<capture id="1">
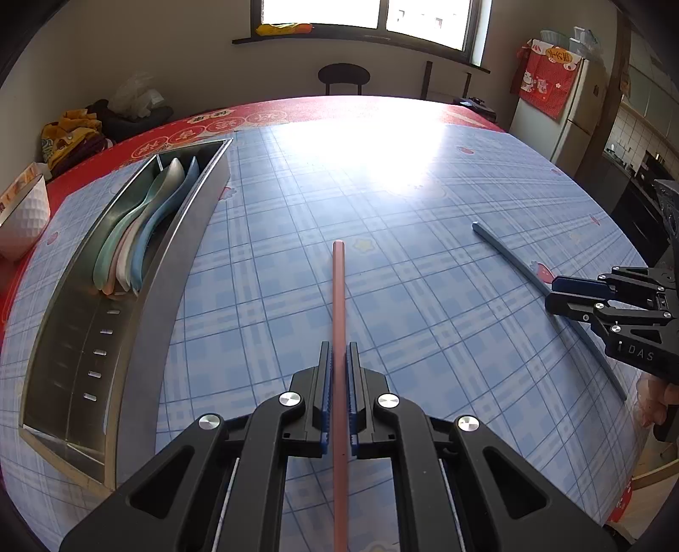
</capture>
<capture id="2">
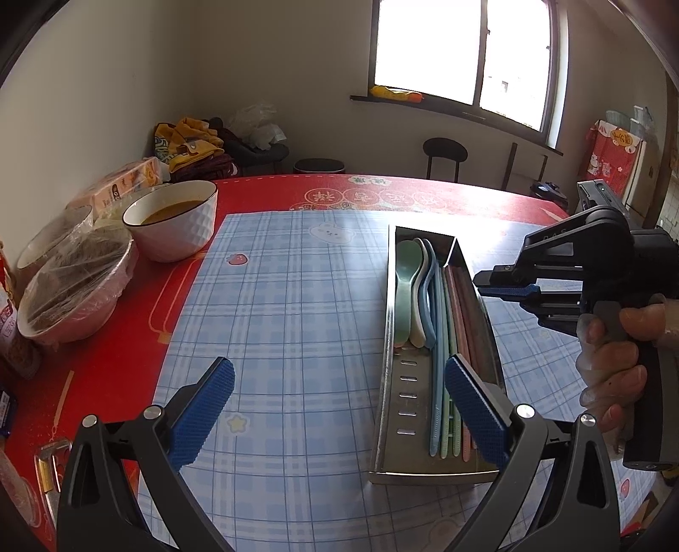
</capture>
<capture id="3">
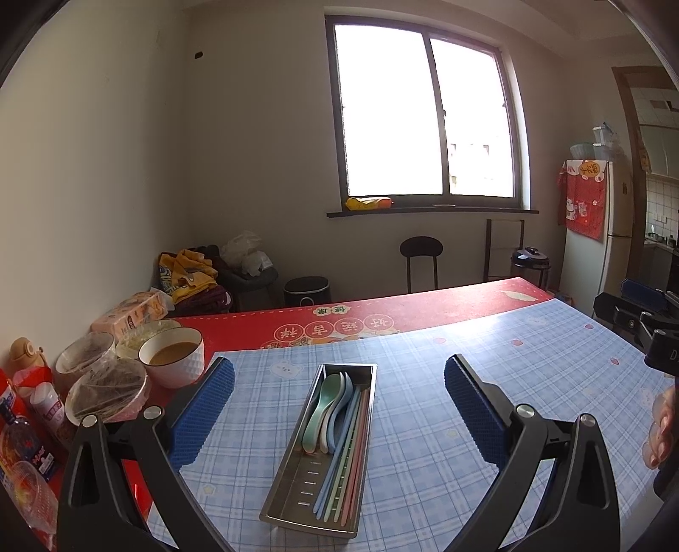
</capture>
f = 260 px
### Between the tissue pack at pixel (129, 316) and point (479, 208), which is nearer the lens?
The tissue pack at pixel (129, 316).

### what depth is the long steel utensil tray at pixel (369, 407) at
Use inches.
12.8 inches.

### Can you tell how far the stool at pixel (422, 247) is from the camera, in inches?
54.8 inches.

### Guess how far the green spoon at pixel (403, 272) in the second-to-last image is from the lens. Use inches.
11.1 inches.

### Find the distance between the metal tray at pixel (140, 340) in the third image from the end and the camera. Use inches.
3.6 inches.

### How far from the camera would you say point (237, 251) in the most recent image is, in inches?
45.4 inches.

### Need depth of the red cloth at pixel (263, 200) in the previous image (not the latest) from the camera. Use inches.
18.1 inches.

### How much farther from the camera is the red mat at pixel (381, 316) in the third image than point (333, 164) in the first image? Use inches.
15.8 inches.

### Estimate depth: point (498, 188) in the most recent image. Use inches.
62.1 inches.

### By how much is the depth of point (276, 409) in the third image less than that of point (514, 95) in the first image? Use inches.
33.2 inches.

